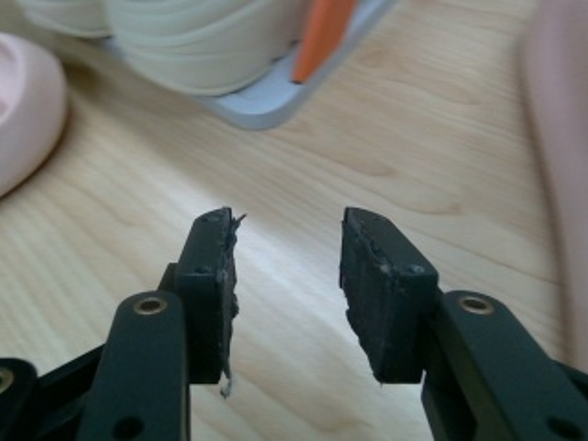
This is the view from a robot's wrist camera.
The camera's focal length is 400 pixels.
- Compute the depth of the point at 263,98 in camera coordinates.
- Roughly 0.204 meters from the viewpoint.
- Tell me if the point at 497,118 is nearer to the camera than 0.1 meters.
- no
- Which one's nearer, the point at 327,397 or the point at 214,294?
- The point at 214,294, it seems.
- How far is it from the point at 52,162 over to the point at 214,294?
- Best guess: 0.191 meters.
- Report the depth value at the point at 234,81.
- It's about 0.199 meters away.
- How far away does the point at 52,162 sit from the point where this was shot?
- The point at 52,162 sits about 0.214 meters away.
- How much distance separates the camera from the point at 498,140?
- 0.196 meters or so.
